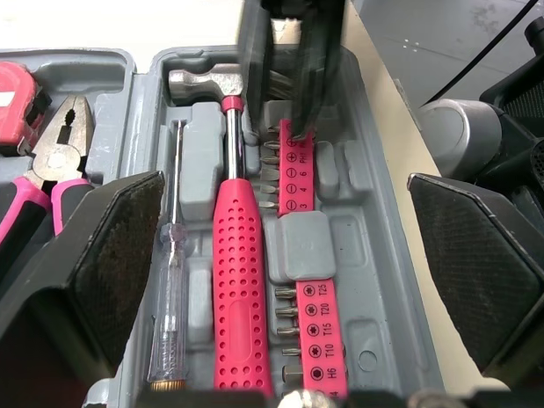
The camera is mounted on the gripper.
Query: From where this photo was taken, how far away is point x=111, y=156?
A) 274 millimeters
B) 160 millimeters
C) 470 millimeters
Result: B)
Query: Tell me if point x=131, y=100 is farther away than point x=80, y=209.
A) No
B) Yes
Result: B)
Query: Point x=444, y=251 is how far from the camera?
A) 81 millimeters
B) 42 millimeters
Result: A)
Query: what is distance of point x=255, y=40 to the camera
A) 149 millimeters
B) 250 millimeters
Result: A)
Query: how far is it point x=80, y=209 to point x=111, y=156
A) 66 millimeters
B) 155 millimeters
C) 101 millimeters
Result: C)
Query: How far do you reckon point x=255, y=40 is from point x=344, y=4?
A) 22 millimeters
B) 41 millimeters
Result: B)
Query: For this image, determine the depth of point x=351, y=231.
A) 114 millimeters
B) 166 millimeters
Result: B)
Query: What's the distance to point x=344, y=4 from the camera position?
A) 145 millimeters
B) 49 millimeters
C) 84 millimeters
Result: A)
